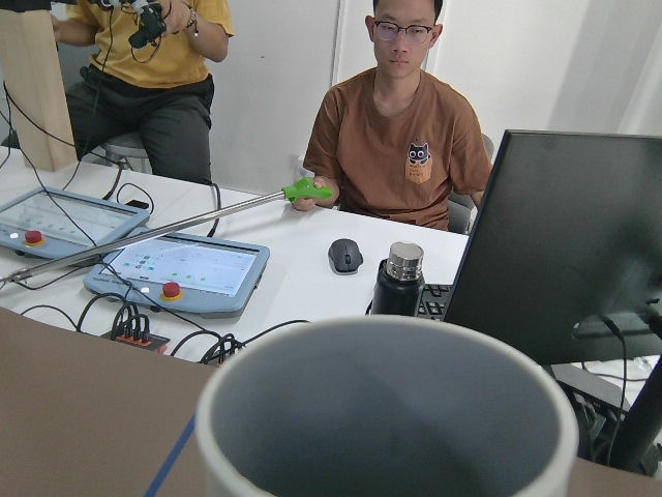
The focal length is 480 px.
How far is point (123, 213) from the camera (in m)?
1.072
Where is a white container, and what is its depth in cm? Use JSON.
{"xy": [383, 406], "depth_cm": 15.9}
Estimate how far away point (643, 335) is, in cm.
64.5
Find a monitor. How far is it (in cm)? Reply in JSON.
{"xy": [564, 251], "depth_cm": 52.3}
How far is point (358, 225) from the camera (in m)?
1.199
